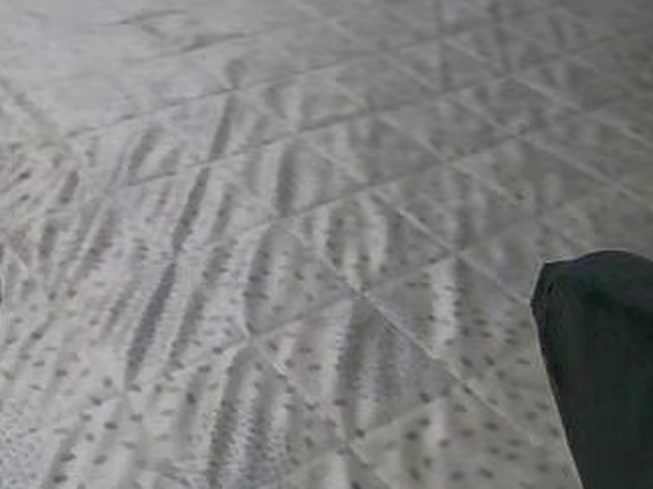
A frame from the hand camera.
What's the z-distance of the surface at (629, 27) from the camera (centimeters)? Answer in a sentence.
The distance between the lens and the surface at (629, 27) is 98.2 cm.
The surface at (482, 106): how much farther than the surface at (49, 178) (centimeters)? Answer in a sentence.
Seen from the camera, the surface at (482, 106) lies further off than the surface at (49, 178) by about 16.7 cm.
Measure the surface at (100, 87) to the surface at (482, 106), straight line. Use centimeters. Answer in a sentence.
The distance of the surface at (100, 87) from the surface at (482, 106) is about 36.3 cm.
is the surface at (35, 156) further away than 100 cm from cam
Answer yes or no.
no
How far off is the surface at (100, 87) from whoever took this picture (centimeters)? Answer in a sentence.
The estimated depth of the surface at (100, 87) from the camera is 75.7 cm.
